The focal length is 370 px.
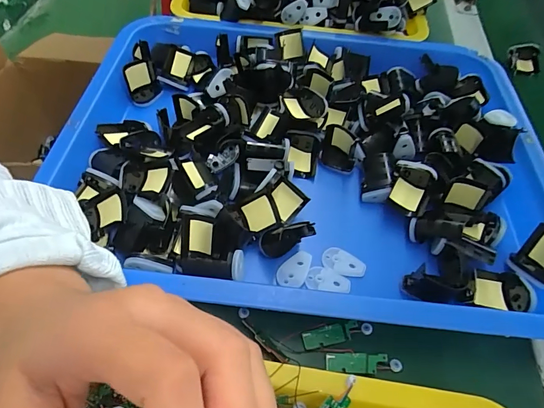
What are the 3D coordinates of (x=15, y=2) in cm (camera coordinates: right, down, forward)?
(-126.0, -98.9, 177.8)

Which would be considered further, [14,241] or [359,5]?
[359,5]

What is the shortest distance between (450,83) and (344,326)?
296 millimetres

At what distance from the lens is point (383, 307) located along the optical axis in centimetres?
24.9

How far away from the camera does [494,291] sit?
30.0 centimetres

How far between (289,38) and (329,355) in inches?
13.00

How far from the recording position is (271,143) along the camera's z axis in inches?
13.17

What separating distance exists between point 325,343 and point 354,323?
2.7 cm

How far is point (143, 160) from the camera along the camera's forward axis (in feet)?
1.06

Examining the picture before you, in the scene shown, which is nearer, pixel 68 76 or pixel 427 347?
pixel 427 347

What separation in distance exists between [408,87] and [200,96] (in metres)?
0.23

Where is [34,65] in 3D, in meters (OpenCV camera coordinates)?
(-0.652, -0.381, 0.996)

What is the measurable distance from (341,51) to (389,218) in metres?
0.21

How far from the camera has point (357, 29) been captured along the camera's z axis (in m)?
0.46

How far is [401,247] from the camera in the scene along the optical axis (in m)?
0.32

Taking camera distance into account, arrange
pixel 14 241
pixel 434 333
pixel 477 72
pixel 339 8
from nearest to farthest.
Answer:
pixel 14 241 < pixel 434 333 < pixel 477 72 < pixel 339 8

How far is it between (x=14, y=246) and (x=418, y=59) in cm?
42.9

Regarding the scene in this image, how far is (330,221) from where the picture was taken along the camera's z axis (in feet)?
1.14

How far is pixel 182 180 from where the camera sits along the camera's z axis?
316 millimetres

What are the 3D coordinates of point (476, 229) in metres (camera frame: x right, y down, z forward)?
(0.178, 0.022, 0.325)

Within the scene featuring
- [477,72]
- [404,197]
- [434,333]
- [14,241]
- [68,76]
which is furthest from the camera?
[68,76]

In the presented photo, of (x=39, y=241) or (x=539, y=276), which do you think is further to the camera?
(x=539, y=276)

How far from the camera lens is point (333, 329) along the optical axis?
0.900ft
